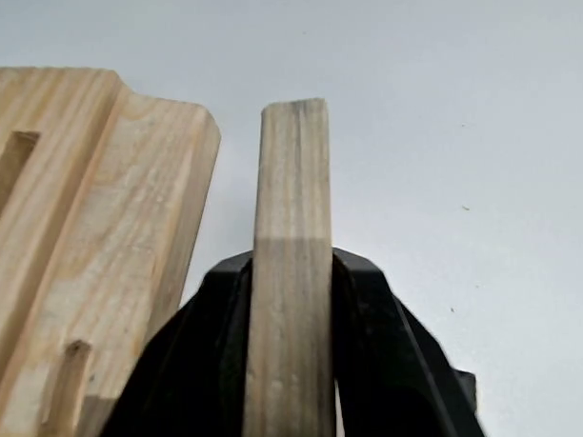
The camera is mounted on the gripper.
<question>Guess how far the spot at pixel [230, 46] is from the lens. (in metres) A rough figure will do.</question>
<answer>Looking through the camera, the spot at pixel [230, 46] is about 0.17 metres away.</answer>
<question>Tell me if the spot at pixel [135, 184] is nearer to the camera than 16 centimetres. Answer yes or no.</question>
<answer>yes</answer>
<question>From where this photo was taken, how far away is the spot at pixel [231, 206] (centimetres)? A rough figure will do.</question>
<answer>Relative to the camera, the spot at pixel [231, 206] sits at a depth of 13 centimetres.</answer>
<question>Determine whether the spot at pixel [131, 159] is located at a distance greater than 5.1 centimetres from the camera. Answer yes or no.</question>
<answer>yes</answer>
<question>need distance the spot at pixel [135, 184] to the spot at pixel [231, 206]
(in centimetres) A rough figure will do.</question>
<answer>The vector from the spot at pixel [135, 184] to the spot at pixel [231, 206] has a length of 4 centimetres.</answer>
